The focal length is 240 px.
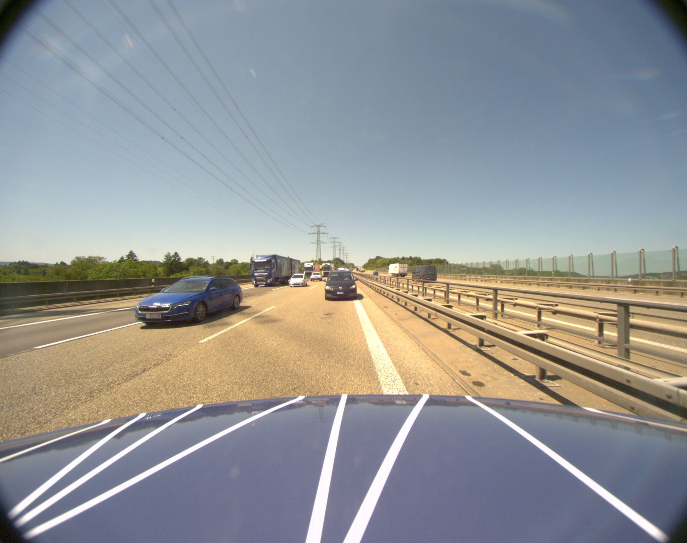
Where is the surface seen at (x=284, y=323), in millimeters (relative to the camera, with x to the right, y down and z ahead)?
(-2031, 1644, 8137)

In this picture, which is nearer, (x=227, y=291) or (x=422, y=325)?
(x=422, y=325)

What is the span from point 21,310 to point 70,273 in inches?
3964

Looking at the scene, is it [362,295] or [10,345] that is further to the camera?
[362,295]

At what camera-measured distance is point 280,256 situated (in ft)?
105

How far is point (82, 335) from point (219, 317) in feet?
12.0

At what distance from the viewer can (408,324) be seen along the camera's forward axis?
699 cm

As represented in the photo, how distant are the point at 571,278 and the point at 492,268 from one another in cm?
1408

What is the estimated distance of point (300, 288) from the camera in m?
24.6

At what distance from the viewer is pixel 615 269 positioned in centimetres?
2133

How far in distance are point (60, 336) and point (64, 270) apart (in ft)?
365

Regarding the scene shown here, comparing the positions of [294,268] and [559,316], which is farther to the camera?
[294,268]

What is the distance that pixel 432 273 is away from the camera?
31.6 meters

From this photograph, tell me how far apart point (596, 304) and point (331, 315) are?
553 inches

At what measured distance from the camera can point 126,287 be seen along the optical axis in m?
18.5

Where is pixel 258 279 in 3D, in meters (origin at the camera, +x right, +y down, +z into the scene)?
(-10.10, 0.63, 28.33)

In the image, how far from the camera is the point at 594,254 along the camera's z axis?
23.3 meters

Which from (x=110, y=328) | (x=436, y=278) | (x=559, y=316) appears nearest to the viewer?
(x=559, y=316)

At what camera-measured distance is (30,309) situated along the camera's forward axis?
41.3 feet

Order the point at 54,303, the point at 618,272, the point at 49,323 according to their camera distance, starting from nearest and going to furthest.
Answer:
the point at 49,323 < the point at 54,303 < the point at 618,272

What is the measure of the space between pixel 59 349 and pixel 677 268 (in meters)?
33.2

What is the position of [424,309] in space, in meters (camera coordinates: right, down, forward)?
(1.96, 0.88, 5.94)

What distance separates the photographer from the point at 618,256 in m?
21.3
